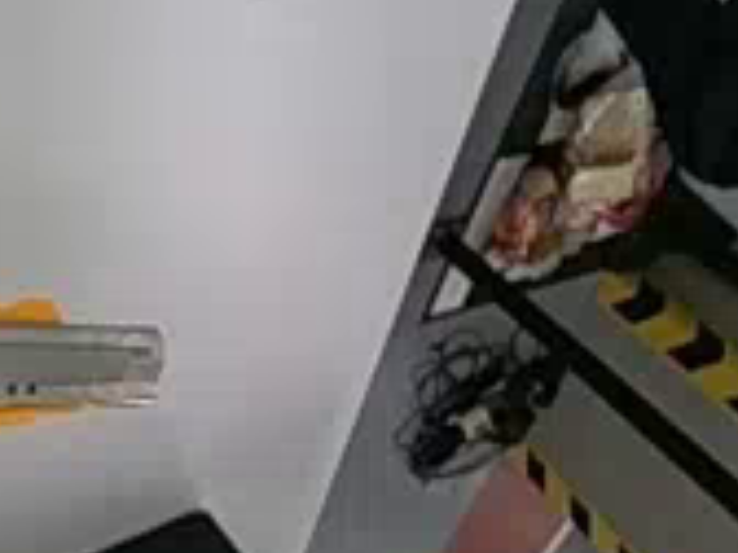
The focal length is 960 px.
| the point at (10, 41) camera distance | 12 inches |
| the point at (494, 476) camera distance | 127 inches |
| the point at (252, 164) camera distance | 17 inches |
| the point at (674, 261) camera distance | 105 inches |
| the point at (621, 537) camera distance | 108 inches |
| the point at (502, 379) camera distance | 104 inches |
